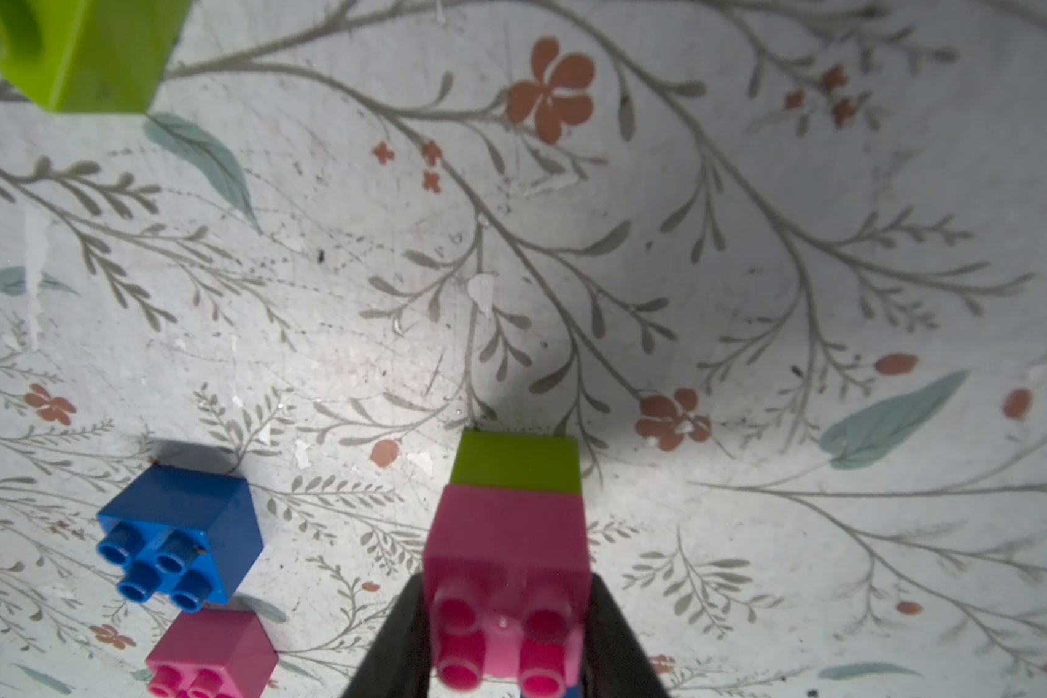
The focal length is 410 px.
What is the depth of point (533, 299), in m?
0.10
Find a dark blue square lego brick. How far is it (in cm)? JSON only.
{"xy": [182, 541], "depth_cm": 11.5}
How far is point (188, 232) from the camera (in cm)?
9.5
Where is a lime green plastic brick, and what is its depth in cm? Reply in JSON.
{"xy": [505, 461], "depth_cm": 10.1}
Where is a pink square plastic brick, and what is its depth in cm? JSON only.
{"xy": [505, 558], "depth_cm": 7.7}
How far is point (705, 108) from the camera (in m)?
0.07
